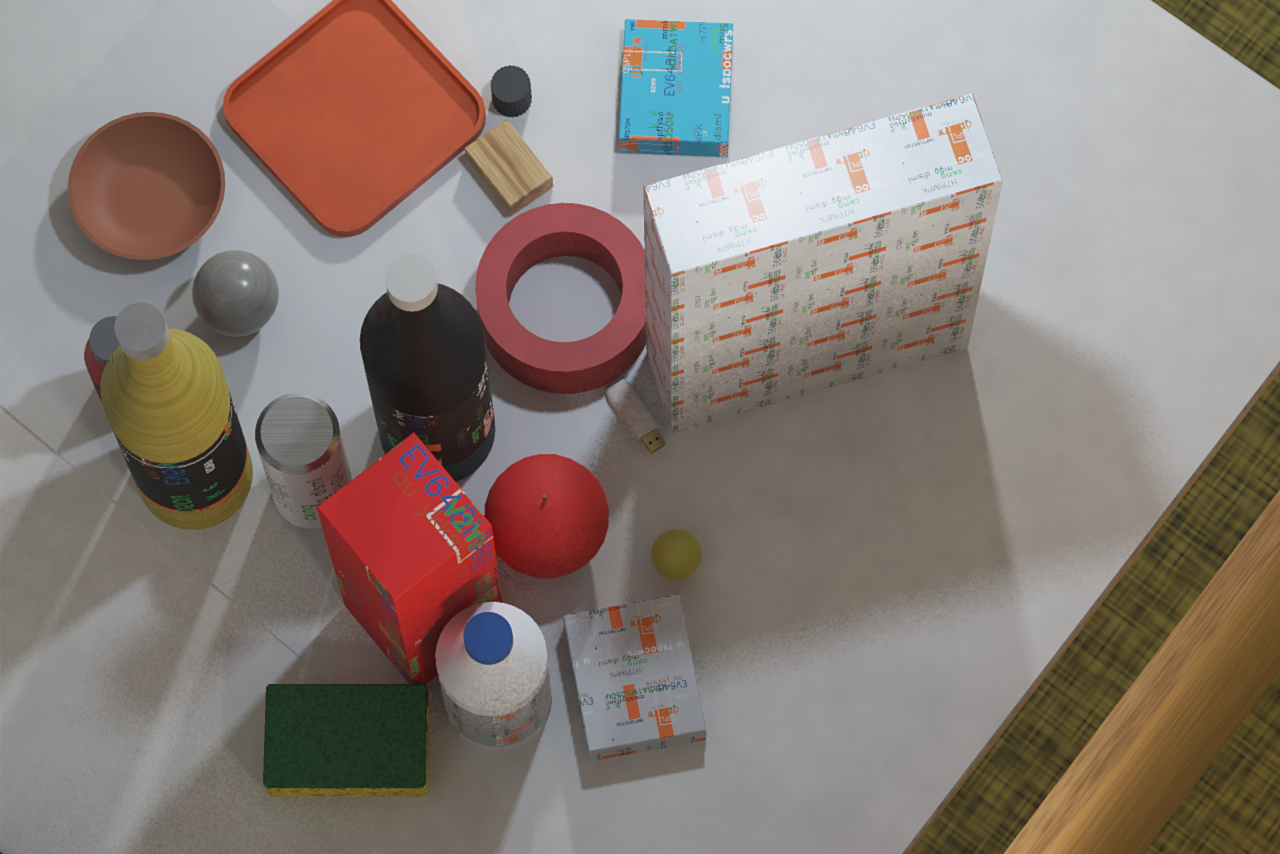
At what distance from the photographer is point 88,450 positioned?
279.5cm

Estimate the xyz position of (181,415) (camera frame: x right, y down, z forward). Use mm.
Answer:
(-277, -7, 2585)

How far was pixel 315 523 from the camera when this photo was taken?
2.76 m

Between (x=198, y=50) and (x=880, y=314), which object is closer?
(x=880, y=314)

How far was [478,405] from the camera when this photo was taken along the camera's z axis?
268.0 cm

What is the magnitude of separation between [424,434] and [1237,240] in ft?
1.86

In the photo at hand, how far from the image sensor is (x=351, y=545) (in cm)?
253.8

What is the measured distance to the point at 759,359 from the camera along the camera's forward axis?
2.70m

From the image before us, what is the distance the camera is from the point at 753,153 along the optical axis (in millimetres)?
2854

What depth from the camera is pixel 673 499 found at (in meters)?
2.78

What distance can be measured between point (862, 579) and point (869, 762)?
121 millimetres

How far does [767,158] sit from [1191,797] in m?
1.23

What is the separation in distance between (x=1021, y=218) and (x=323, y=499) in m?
0.51

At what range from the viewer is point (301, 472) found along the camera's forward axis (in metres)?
2.65

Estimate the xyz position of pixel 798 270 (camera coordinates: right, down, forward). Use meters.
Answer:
(0.095, -0.094, 2.558)

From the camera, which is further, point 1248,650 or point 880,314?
point 1248,650
